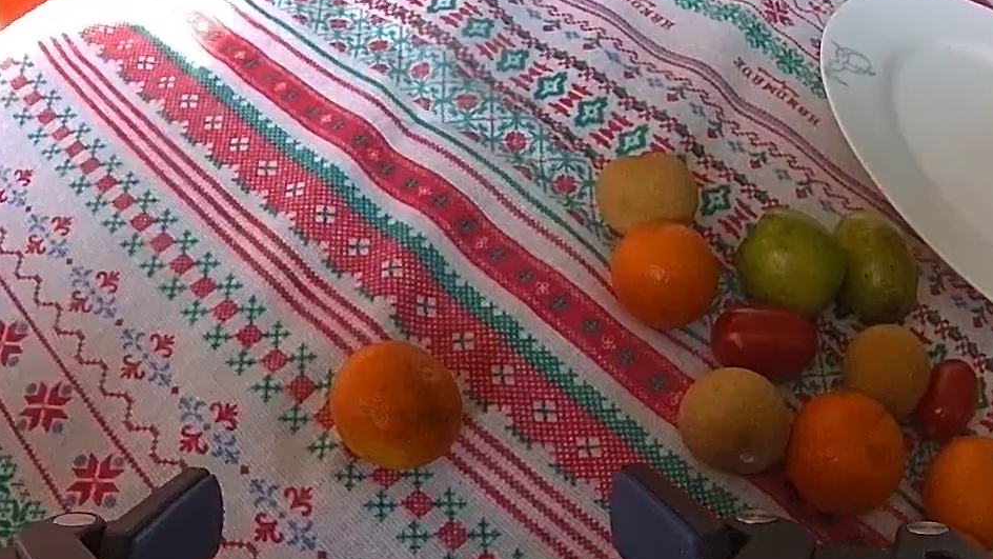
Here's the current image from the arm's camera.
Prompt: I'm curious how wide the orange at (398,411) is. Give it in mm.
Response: 29 mm.

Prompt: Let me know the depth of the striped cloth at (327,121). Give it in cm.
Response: 25.1 cm.

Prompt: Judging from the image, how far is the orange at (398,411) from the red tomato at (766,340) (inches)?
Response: 3.9 in.

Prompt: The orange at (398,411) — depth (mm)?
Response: 171 mm.

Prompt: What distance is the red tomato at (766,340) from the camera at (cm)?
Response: 19.3 cm.

